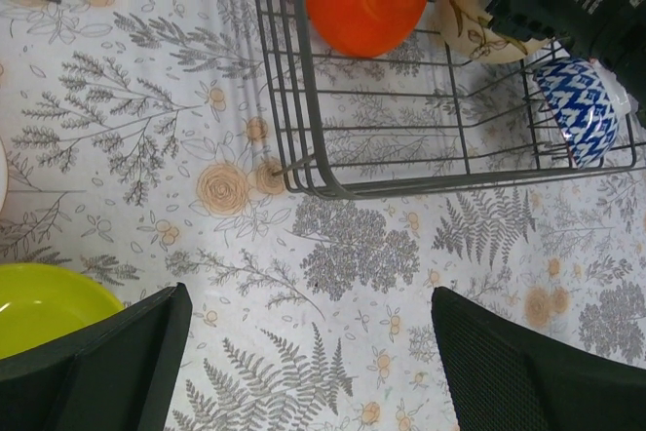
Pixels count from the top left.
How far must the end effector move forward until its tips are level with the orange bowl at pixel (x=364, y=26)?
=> About 24.3 cm, forward only.
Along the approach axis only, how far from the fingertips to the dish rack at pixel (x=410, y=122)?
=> Roughly 26.0 cm ahead of the tips.
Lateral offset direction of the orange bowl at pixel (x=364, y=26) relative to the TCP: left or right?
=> right
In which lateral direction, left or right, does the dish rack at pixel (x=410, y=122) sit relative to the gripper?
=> Right, judging by the image.
